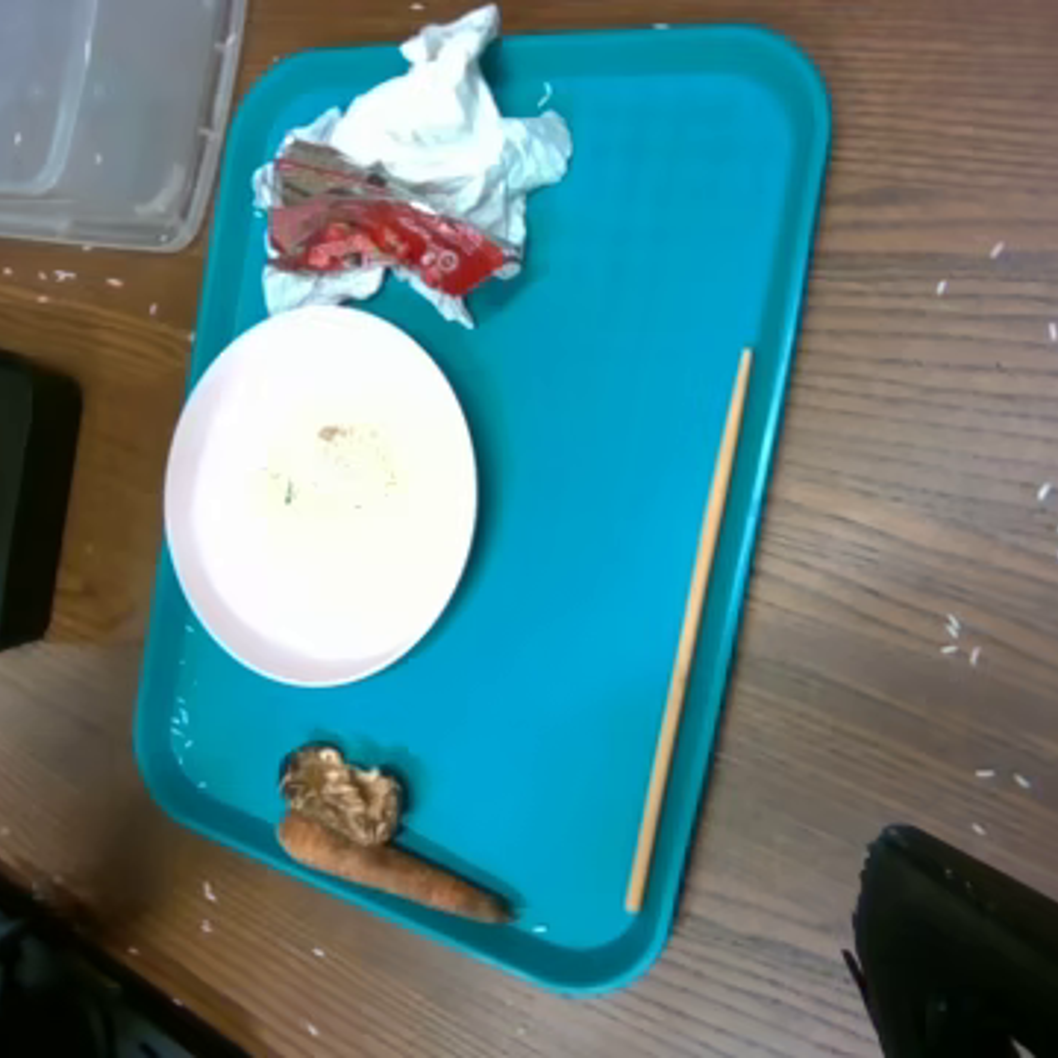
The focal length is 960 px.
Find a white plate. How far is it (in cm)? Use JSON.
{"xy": [321, 465], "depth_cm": 47.0}
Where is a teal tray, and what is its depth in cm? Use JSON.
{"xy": [509, 718], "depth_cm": 43.3}
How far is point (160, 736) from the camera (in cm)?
53.1
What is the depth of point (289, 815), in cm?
46.3
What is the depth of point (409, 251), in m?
0.42
